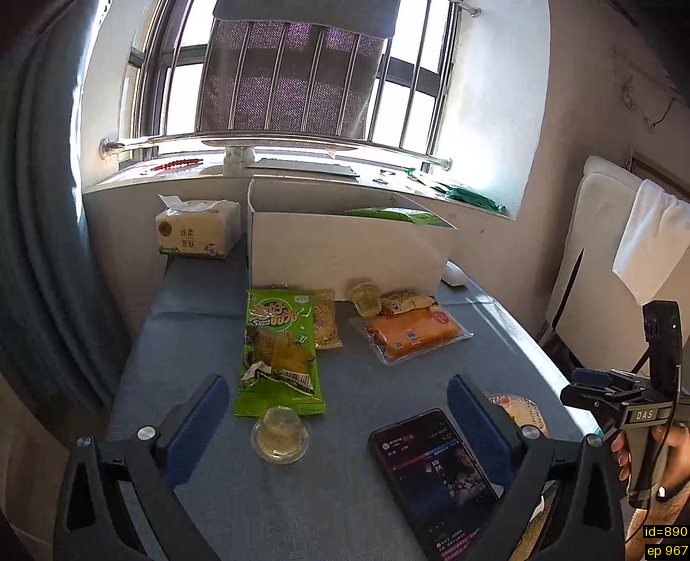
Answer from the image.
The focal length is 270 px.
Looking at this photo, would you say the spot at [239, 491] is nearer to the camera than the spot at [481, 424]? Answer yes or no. No
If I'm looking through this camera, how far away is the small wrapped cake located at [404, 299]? It's about 34.8 centimetres away.
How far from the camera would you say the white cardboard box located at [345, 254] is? The white cardboard box located at [345, 254] sits about 32.4 centimetres away.
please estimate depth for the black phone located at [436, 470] The depth is 17.1 centimetres.
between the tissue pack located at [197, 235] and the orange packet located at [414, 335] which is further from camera I'd go with the tissue pack.
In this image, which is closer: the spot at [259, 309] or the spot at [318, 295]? That's the spot at [259, 309].
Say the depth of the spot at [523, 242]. Estimated at 73.9 centimetres.
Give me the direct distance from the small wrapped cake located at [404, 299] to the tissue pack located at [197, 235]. Roughly 33.5 centimetres.
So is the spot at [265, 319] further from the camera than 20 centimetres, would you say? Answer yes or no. Yes
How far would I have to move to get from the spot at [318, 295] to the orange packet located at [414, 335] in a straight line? That's roughly 12.8 centimetres.
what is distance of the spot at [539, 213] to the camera Maybe 68.3 centimetres.
